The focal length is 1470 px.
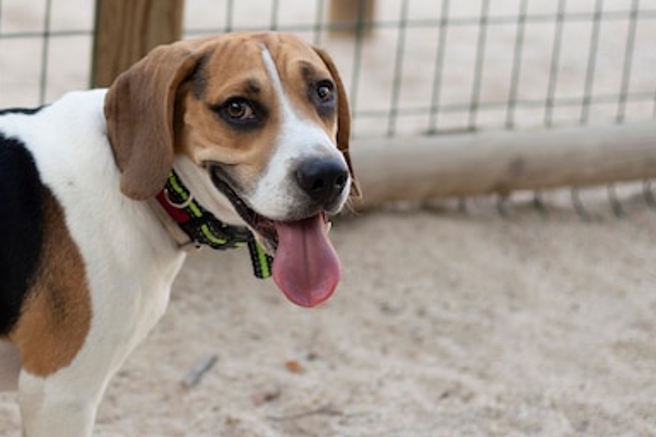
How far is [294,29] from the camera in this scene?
24.5 ft

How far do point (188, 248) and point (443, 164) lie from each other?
2.51 meters

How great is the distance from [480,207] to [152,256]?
9.58ft

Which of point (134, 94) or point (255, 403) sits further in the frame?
point (255, 403)

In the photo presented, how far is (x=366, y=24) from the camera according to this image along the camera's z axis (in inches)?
245

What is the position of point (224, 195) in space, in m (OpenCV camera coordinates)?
(-0.23, -0.05, 3.29)

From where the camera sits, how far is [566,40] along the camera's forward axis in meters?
8.43

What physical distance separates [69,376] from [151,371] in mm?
1485

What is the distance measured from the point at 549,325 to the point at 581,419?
74 centimetres

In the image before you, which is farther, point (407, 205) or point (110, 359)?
point (407, 205)

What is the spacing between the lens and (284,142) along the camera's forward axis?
317 centimetres

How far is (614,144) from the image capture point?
6134 mm

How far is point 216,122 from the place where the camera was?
3228 mm

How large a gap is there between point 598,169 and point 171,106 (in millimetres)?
3220

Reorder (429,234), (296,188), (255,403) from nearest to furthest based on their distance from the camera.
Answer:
1. (296,188)
2. (255,403)
3. (429,234)

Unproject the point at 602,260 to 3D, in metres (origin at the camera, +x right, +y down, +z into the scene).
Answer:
(1.09, 0.17, 5.87)

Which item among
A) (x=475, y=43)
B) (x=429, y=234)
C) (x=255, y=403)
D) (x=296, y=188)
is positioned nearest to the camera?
(x=296, y=188)

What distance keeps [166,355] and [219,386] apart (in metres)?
0.26

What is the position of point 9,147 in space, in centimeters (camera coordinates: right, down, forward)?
(-72, -16, 332)

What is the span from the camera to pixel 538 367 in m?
4.97

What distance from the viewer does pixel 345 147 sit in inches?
143

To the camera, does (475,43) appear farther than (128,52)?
Yes

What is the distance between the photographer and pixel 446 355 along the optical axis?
506cm
